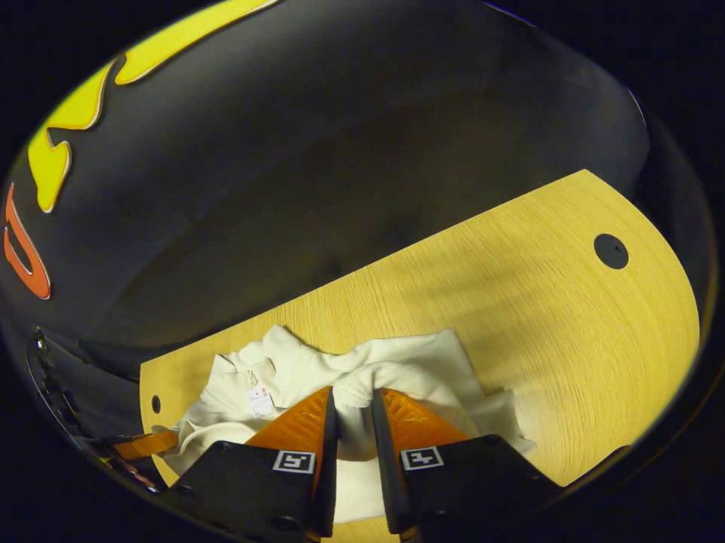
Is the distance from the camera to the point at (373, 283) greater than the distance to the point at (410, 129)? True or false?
true
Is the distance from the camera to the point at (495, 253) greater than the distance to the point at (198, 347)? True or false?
false
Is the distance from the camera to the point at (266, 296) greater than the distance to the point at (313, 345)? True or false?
true
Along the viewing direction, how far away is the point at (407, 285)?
27.8 cm
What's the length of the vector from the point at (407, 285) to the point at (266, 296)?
20.3 cm
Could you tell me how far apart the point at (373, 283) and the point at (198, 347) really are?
34.8 cm
